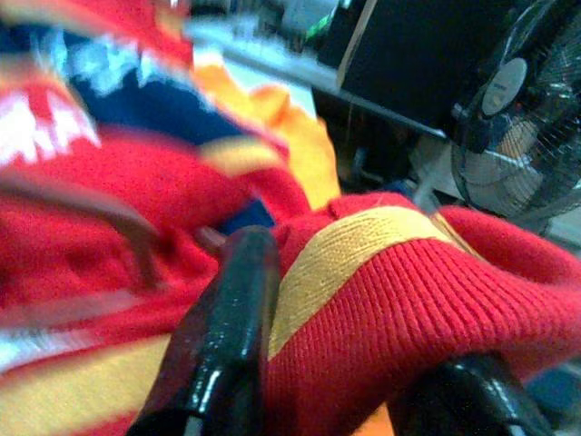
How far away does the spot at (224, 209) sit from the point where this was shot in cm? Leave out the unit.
20.0
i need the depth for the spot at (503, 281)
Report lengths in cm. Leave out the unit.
6.0
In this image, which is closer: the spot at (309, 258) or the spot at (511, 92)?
spot at (309, 258)
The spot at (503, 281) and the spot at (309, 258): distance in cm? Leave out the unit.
3.9
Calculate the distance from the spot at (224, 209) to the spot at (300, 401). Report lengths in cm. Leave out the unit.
14.4
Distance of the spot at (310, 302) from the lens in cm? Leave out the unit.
7.7
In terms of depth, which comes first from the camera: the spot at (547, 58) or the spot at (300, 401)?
spot at (300, 401)
